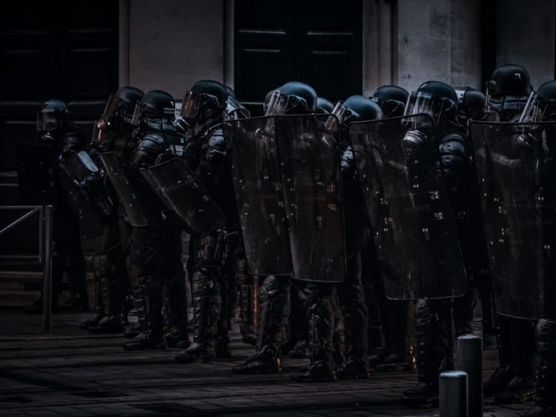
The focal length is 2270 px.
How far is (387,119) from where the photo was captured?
1413cm

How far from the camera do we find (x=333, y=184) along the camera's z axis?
1562 cm

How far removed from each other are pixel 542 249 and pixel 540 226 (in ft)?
0.45

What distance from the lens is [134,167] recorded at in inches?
752

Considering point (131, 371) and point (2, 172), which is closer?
point (131, 371)

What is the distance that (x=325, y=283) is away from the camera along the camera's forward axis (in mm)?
16192

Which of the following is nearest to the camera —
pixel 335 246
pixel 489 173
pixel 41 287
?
pixel 489 173

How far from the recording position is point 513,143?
12.9 meters

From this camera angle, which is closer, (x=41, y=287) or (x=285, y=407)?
(x=285, y=407)

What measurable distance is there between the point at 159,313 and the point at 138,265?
18.2 inches

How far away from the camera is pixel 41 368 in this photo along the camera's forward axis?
17480 millimetres

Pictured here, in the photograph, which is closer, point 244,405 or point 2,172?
point 244,405

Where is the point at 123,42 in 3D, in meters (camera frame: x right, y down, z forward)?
(-1.83, -1.97, 26.95)

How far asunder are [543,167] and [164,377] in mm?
4797

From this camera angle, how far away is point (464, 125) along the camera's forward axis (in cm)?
1773

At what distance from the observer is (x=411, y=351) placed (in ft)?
57.5

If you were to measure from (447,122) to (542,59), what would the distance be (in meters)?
13.4

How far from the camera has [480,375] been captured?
774 centimetres

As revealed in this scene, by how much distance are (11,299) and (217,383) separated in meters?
10.2

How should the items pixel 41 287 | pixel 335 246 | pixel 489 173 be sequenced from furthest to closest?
pixel 41 287 > pixel 335 246 > pixel 489 173

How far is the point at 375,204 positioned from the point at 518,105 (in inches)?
87.4

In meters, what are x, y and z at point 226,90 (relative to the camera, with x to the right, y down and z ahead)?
(-0.43, -1.00, 19.33)

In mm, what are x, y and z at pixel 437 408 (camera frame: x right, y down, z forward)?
(1000, 1256, 14260)
